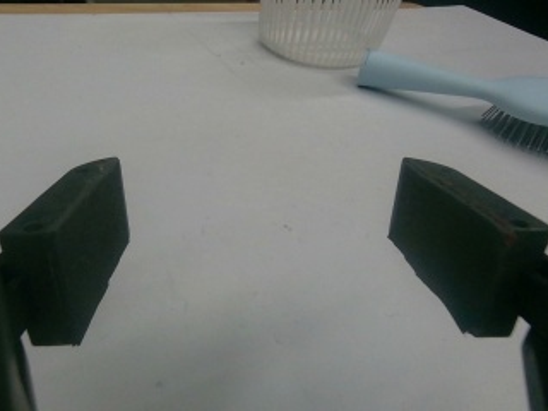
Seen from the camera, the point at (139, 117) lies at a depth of 9 in.
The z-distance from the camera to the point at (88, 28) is 13 in.
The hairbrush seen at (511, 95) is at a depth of 11 in.
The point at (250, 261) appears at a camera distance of 6 in.
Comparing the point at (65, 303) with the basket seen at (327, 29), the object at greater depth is the basket seen at (327, 29).
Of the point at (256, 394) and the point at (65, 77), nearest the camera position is the point at (256, 394).
